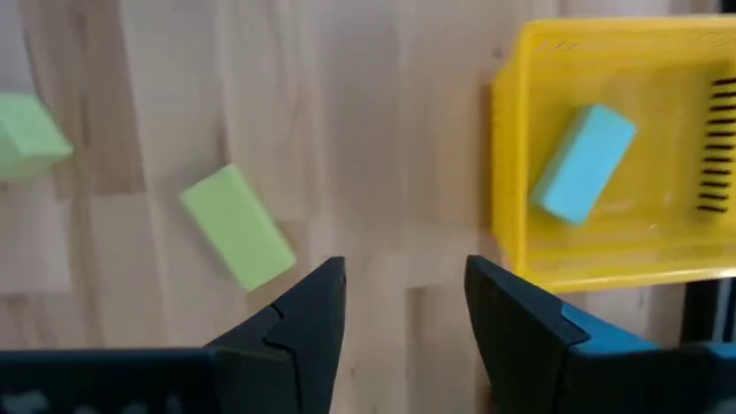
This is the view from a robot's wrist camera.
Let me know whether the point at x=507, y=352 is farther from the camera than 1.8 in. Yep
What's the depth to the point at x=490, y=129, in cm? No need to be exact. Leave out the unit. 21
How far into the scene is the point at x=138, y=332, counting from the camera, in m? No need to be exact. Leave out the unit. 0.20
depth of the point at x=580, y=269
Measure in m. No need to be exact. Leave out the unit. 0.18
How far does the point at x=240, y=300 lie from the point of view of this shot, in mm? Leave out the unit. 208
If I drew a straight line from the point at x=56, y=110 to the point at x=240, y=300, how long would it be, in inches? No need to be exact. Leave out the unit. 5
